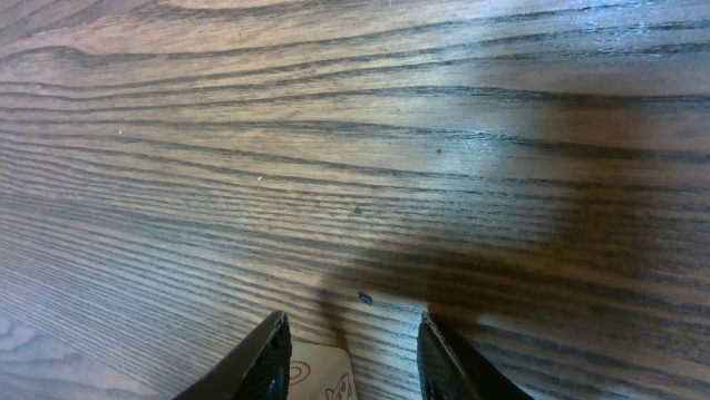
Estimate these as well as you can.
1. How far is the surface at [653, 270] from me, looking through this camera?
7.2 cm
2. Please determine how far apart the surface at [194, 285] and the surface at [653, 270] are.
14.1 cm
3. please estimate depth for the surface at [368, 262]
10.2 cm
4. Need the closer of the surface at [194, 285] and the surface at [586, 126] to the camera.
the surface at [586, 126]
5. In terms of distance from the camera, does the surface at [567, 94] exceed the surface at [185, 149]? Return a boolean.
false
6. How far does the camera sit from the surface at [632, 172]?
7.0 cm
